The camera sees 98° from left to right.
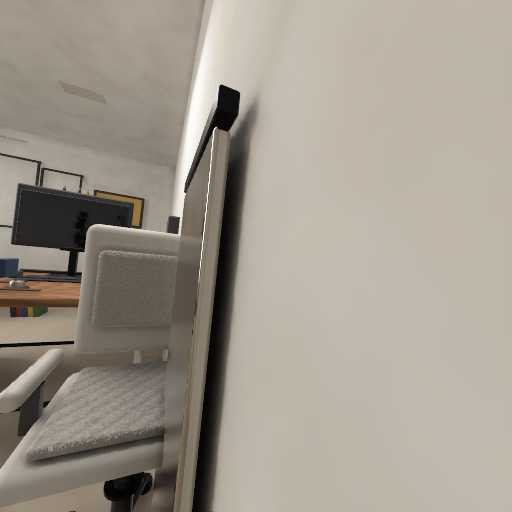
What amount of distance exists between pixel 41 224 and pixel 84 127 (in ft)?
9.58

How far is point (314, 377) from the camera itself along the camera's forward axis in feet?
0.53

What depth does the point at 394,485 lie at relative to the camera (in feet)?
0.34

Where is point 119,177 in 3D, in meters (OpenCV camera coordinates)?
(-2.820, -1.622, 4.575)

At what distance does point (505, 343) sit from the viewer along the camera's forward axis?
0.08m

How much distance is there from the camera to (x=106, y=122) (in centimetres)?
339.0

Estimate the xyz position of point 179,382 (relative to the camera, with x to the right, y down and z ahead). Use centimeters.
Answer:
(-14.8, 24.5, 42.8)

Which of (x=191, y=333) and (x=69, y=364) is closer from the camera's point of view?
(x=191, y=333)

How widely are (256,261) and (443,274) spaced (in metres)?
0.20

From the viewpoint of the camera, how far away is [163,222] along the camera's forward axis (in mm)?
4923

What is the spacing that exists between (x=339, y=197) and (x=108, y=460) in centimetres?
78.0

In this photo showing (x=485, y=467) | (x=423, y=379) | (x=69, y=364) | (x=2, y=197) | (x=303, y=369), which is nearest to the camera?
(x=485, y=467)

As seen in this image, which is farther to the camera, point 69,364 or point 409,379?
point 69,364

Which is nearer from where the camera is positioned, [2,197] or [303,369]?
[303,369]

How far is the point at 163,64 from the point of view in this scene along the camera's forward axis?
7.306ft

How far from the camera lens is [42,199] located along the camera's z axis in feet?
5.49

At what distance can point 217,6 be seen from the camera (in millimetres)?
919

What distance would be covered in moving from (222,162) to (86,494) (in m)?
1.43

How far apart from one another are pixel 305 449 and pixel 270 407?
0.06 metres

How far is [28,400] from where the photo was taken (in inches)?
24.46

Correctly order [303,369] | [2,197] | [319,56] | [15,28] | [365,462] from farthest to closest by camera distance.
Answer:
[2,197] → [15,28] → [319,56] → [303,369] → [365,462]

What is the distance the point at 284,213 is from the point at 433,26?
0.15m

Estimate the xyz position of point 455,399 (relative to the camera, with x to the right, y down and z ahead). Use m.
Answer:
(0.079, 0.057, 0.087)
